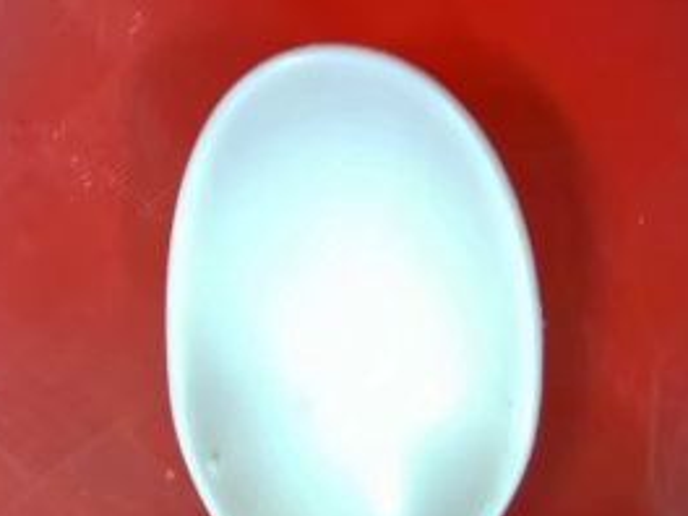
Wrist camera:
> Tell me the distance from the viewpoint to point (63, 334).
A) 168 mm
B) 86 mm
B
> the camera and point (287, 191) less than 44 mm apart?
A) Yes
B) No
B
> Estimate the camera's range to point (188, 186).
A) 505 mm
B) 144 mm
C) 77 mm
D) 270 mm
C
> Distance of point (572, 248) relative to point (337, 228)?
A) 41 mm
B) 21 mm
B
> What's the range from the camera to point (572, 248)?
A) 78 mm
B) 45 mm
C) 230 mm
D) 134 mm
A
> How far away does point (452, 290) sit from the point where this was shot?
A) 79 mm
B) 155 mm
A
> How far does the camera sit from point (676, 347)?
A) 81 mm
B) 48 mm
A
